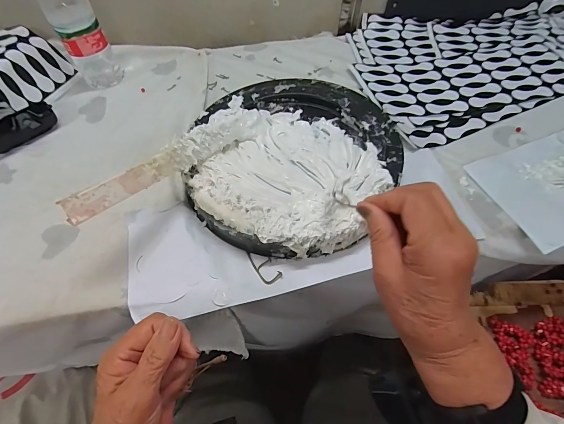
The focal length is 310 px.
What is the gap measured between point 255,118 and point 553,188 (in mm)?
404

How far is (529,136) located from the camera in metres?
0.47

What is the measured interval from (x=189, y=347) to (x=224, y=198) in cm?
16.1

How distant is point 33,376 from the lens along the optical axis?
56.1cm

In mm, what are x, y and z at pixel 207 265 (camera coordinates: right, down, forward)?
(-83, 60, 348)

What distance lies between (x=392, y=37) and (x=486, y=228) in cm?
44.9

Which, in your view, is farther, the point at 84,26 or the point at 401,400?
the point at 84,26

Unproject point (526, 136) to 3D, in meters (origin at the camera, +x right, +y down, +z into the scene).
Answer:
(0.367, -0.113, 0.468)

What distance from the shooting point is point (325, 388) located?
53.9 cm

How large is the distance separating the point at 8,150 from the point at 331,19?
0.60 meters

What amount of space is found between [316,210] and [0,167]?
450 millimetres

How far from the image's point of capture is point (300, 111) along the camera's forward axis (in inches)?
18.00

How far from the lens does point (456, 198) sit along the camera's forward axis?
40.2cm

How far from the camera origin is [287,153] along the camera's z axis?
41.0 centimetres

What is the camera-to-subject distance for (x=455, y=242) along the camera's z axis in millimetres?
196

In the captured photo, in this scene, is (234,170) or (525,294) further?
(525,294)

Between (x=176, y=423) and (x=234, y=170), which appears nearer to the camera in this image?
(x=234, y=170)

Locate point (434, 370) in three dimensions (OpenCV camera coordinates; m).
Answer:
(0.105, 0.109, 0.216)

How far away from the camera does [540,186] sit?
1.359ft

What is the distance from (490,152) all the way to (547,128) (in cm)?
11.0

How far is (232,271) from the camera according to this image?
1.137ft

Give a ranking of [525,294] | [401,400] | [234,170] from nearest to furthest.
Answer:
[401,400] < [234,170] < [525,294]

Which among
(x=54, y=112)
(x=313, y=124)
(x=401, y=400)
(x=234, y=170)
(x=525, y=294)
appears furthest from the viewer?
(x=525, y=294)
